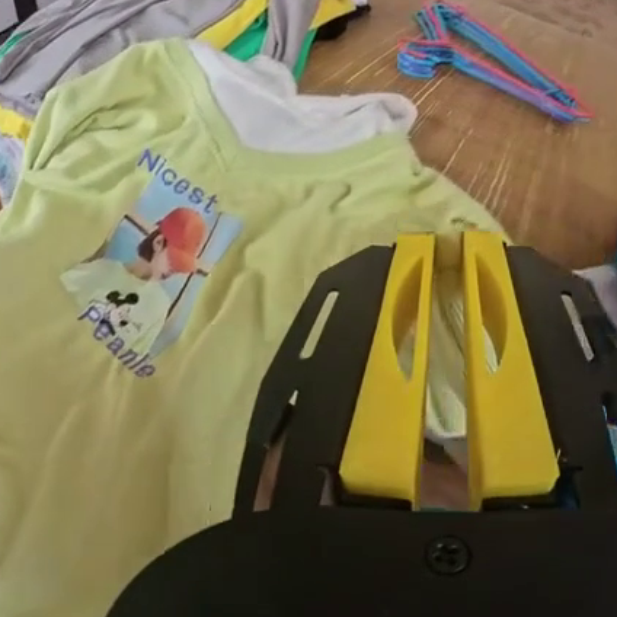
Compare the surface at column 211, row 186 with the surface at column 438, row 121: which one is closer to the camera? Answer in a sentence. The surface at column 211, row 186 is closer to the camera.
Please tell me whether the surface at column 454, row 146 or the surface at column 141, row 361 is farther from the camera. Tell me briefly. The surface at column 454, row 146, I'd say.
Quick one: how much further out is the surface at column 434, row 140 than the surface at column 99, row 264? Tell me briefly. Looks like 9.5 centimetres.
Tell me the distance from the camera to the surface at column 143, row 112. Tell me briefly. Approximately 51.4 centimetres.
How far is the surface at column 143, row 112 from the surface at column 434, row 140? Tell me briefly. Estimated: 42.2 centimetres.
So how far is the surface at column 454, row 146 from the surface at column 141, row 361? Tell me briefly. Close to 49.8 centimetres.
